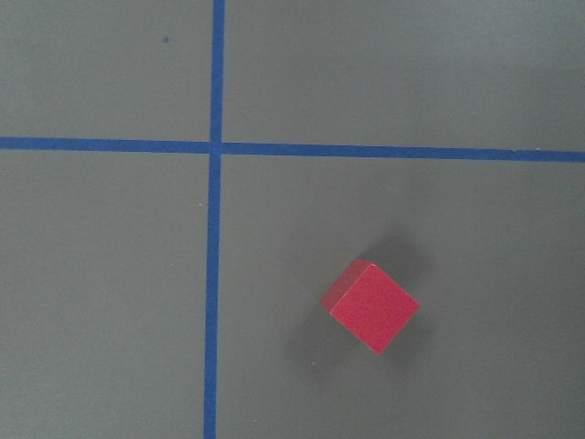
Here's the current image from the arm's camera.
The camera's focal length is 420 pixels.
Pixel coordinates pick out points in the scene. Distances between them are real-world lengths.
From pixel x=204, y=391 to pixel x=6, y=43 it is 32.9cm.
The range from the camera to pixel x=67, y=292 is 34.4cm.
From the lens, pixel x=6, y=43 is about 34.5cm away.
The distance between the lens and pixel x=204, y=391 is 35.2cm.
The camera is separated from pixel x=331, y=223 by 36.7cm.
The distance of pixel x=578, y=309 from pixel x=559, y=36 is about 25.3cm.
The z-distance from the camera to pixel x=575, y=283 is 38.6cm.
